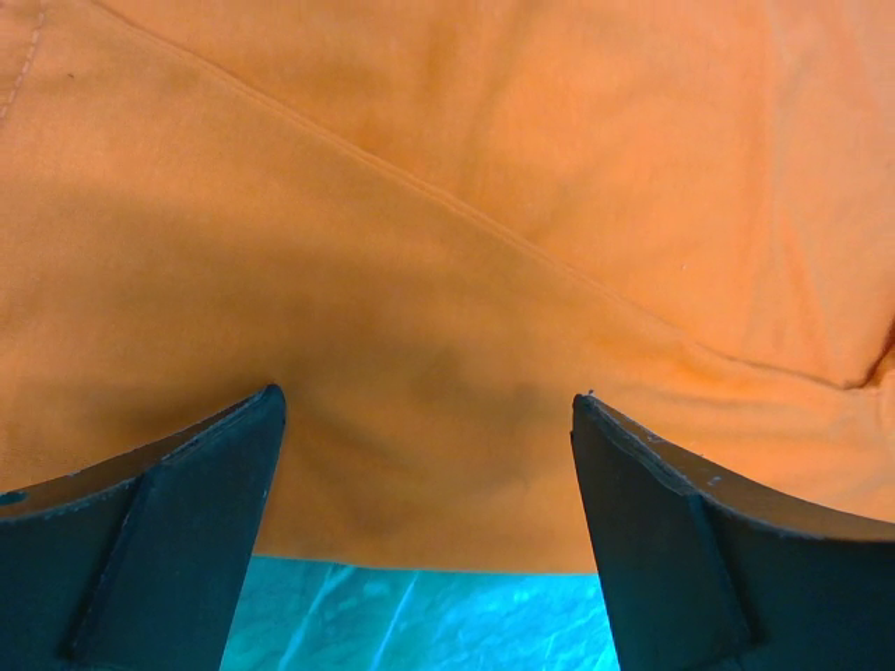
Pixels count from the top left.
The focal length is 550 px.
Question: how far forward must the claw go to be level with the orange cloth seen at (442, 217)
A rough figure will do.
Answer: 6 cm or so.

